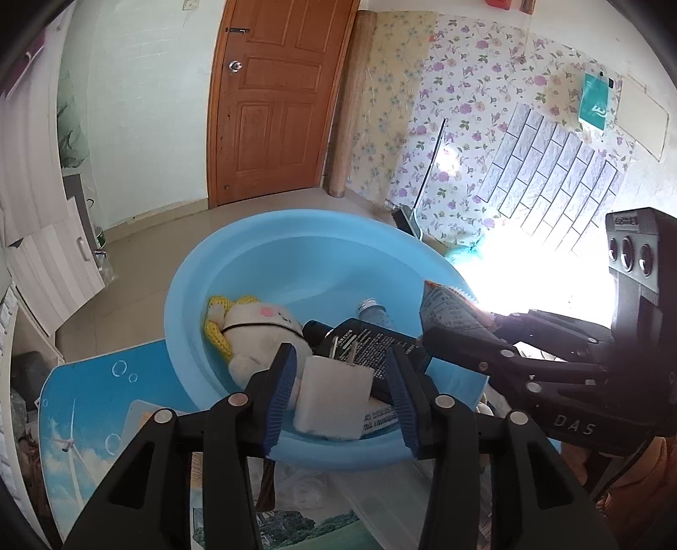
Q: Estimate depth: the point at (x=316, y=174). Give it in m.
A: 1.84 metres
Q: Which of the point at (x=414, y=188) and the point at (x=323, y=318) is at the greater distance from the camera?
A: the point at (x=414, y=188)
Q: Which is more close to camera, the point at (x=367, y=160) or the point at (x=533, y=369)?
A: the point at (x=533, y=369)
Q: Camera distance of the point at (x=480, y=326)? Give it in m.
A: 0.12 metres
